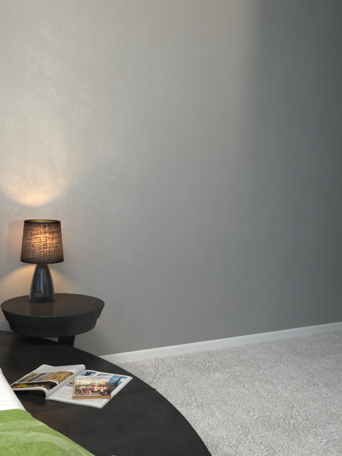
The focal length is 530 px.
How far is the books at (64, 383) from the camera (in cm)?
197.1
